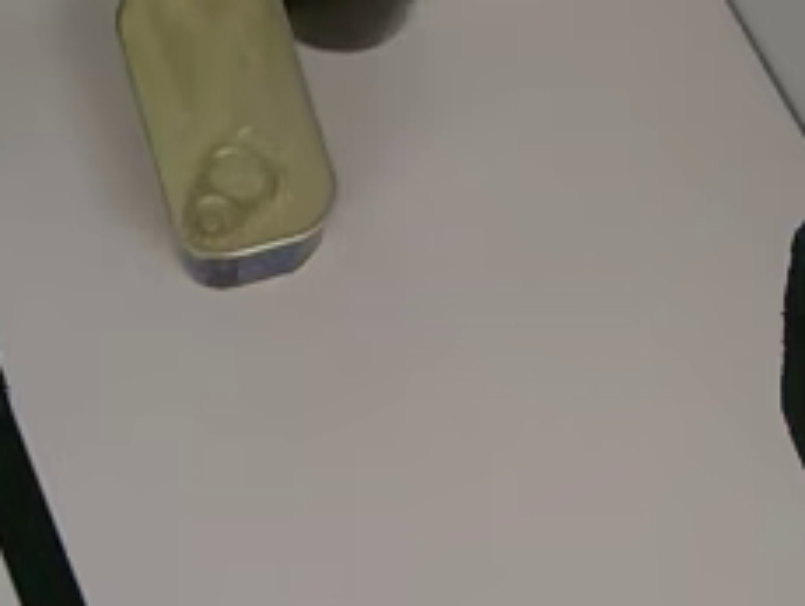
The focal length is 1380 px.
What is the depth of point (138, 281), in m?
0.467
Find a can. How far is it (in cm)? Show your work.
Position in the image: (211, 54)
Edges: (147, 144), (306, 98)
Span in the image = sqrt((306 - 147)**2 + (144 - 98)**2) = 166 px
Actual span ~ 5.3 cm
Depth = focal length * actual span / span in the image = 1380 * 5.3 / 166 = 44.1 cm
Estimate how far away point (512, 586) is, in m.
0.446
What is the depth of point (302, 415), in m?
0.458
